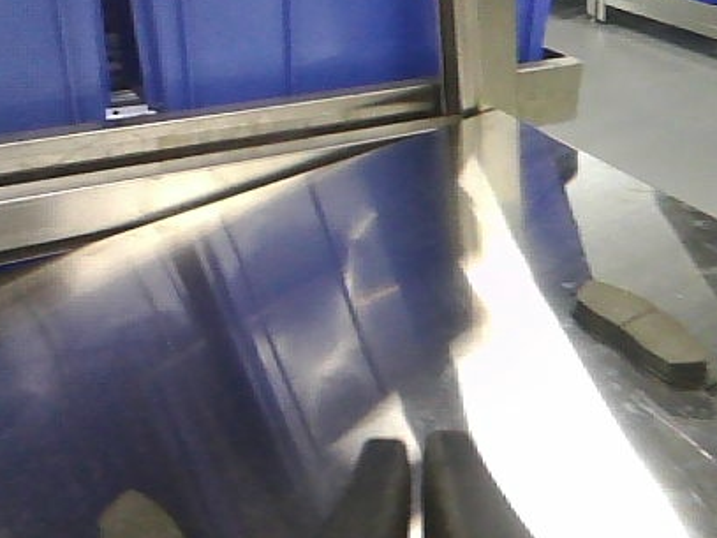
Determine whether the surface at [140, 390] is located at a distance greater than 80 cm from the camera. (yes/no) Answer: no
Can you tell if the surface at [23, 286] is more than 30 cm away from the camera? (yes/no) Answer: yes
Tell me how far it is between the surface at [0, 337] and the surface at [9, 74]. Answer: 23 cm
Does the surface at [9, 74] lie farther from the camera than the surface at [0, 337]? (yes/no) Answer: yes
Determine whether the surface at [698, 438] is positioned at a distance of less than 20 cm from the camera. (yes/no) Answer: no
